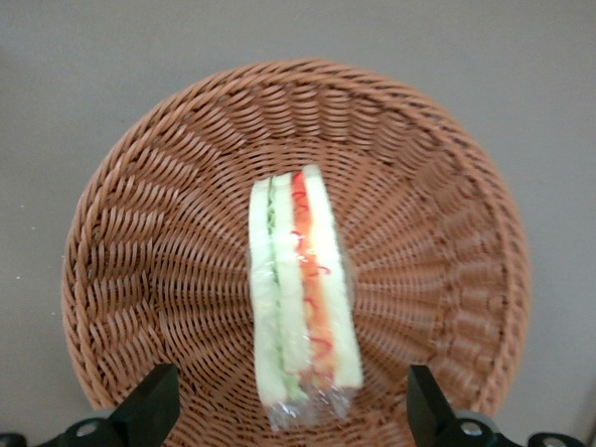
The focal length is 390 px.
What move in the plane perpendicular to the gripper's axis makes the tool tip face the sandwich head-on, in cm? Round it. Shift it 0cm right and 2cm up.
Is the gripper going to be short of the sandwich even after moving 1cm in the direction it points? Yes.
